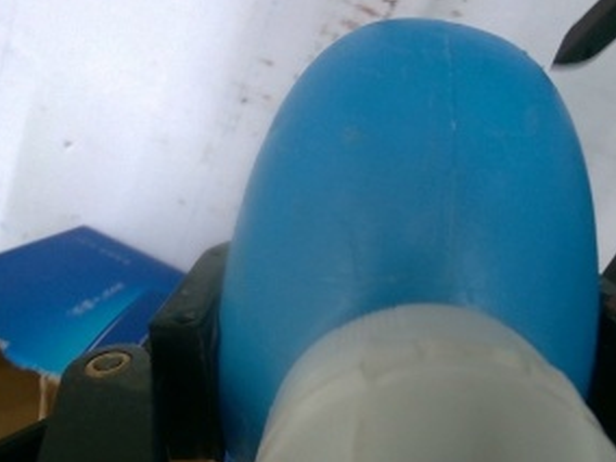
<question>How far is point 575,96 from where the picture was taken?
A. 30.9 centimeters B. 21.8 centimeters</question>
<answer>A.</answer>
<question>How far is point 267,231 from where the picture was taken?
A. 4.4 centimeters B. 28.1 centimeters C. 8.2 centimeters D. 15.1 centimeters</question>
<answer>C.</answer>
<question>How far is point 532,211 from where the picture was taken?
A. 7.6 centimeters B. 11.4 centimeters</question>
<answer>A.</answer>
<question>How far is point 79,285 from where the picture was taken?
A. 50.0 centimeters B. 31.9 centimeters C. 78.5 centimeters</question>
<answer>B.</answer>
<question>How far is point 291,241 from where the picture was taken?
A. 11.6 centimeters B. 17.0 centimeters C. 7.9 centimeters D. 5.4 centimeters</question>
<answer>C.</answer>
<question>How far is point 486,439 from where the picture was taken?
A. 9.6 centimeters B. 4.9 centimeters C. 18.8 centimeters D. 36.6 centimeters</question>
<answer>B.</answer>
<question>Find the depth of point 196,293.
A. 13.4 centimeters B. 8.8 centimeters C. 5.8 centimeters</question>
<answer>B.</answer>
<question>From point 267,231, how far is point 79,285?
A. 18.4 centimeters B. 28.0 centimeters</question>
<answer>B.</answer>
